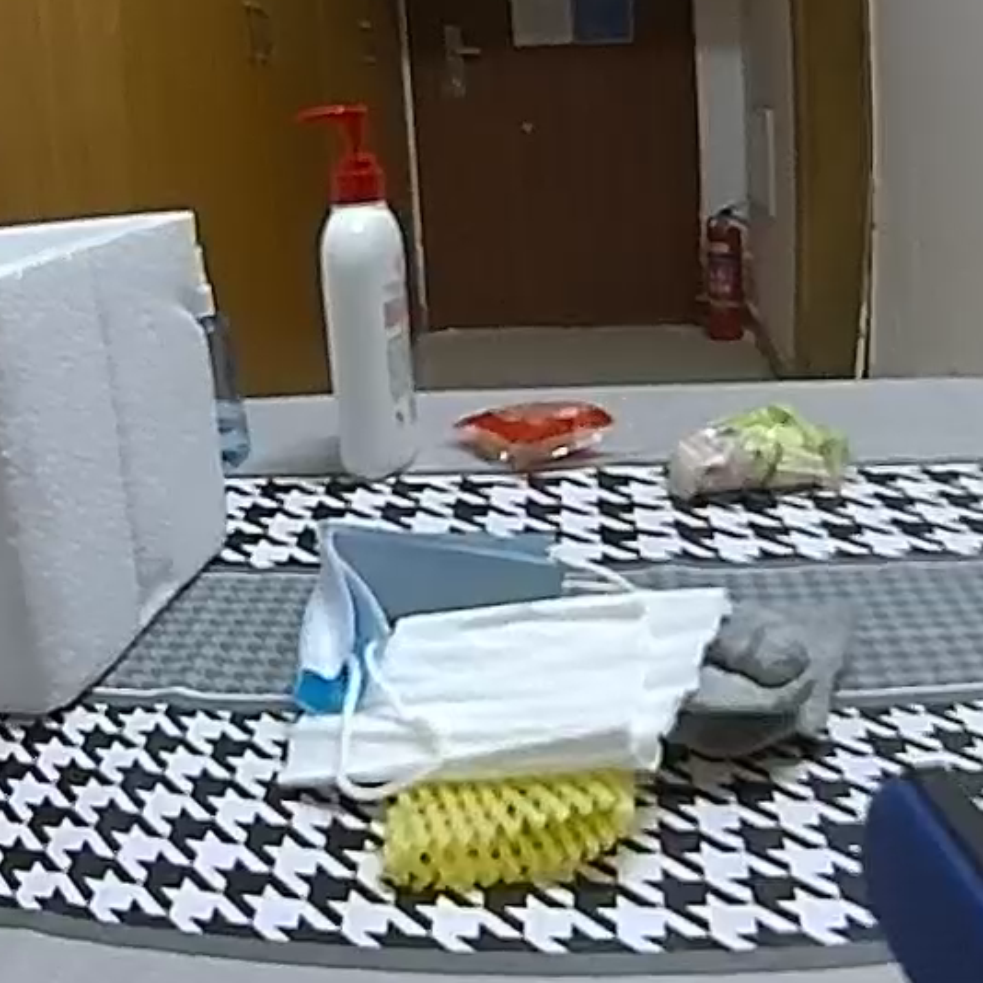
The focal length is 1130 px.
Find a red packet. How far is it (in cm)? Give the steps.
Location: (536, 431)
Endpoints: (459, 442), (606, 432)
Size in pixels = sqrt((606 - 459)**2 + (442 - 432)**2) = 147 px
Physical size ~ 8.6 cm
Distance from the camera = focal length * physical size / size in pixels = 1130 * 8.6 / 147 = 66.1 cm
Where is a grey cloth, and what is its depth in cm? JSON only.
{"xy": [766, 667], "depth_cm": 32.9}
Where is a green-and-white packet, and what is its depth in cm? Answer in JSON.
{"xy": [757, 455], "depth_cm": 53.4}
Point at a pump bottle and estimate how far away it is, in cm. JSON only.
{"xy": [365, 317], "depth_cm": 58.7}
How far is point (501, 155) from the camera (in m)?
4.010
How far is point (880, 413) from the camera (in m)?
0.652
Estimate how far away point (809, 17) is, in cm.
265.8
